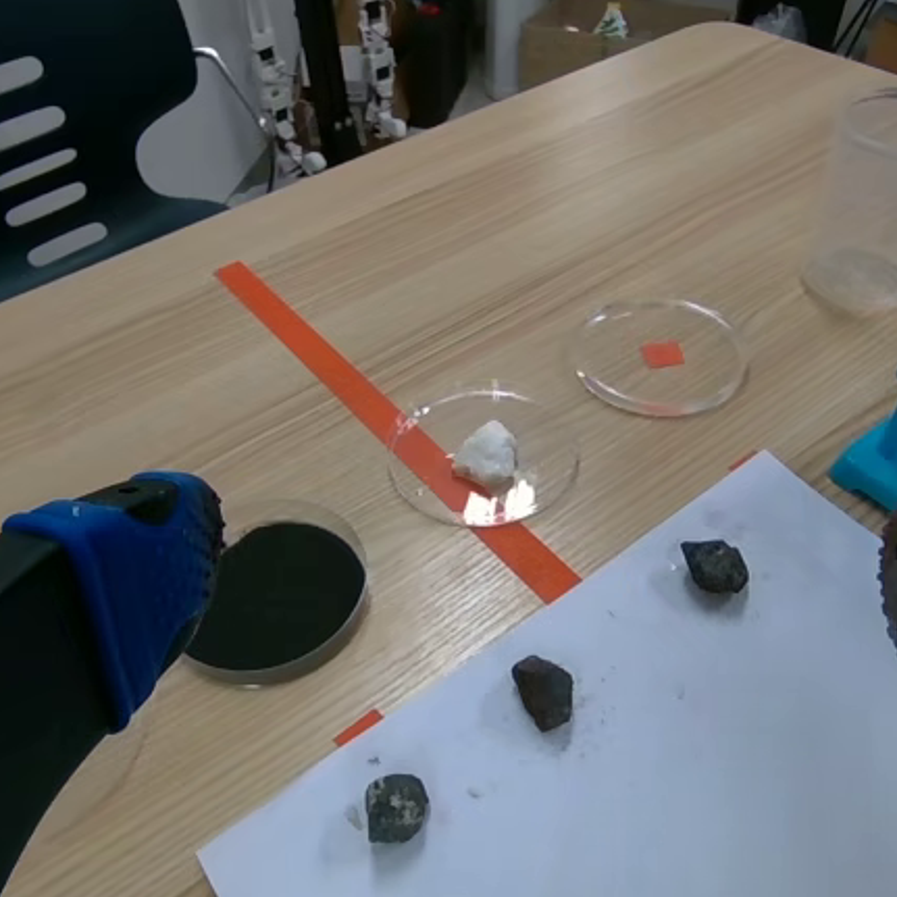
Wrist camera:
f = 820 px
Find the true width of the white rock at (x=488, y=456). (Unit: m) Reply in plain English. About 0.027 m, judging by the image.
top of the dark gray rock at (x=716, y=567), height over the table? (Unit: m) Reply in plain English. It reaches 0.019 m.
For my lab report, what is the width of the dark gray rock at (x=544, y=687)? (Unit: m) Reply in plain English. Somewhere near 0.020 m.
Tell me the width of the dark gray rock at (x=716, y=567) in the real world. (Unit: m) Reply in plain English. Maybe 0.022 m.
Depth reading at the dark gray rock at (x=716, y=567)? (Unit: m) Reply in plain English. Looks like 0.329 m.
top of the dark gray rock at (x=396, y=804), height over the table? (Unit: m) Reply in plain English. Its top is 0.025 m up.
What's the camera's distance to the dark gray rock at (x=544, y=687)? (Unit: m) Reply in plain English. Roughly 0.297 m.
